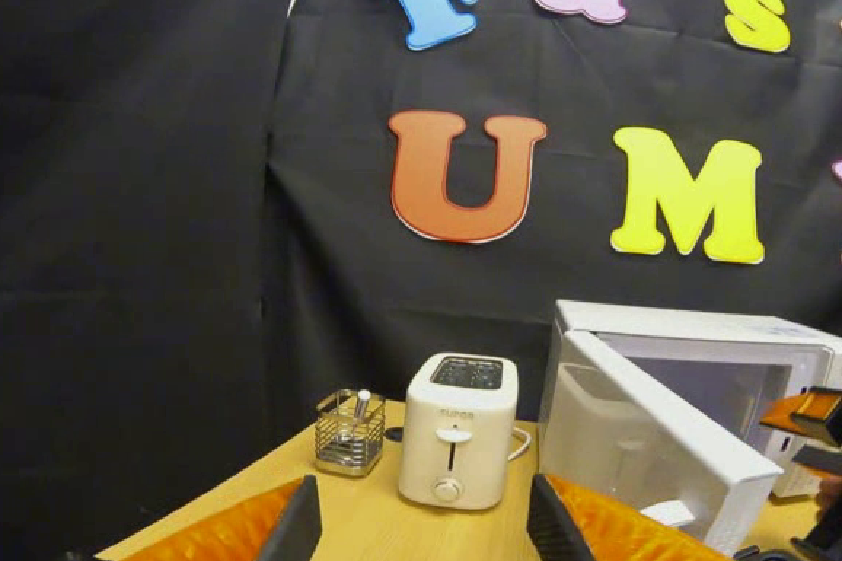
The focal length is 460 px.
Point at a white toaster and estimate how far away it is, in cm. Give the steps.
Position in the image: (462, 391)
Edge pixels: (404, 424), (511, 437)
Apparent size = √((511 - 404)² + (437 - 424)²) = 108 px
True size ≈ 11.4 cm
Depth = focal length · true size / apparent size = 460 · 11.4 / 108 = 48.6 cm
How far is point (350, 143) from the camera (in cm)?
89.8
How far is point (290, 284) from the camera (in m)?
0.93
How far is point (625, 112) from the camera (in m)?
0.83
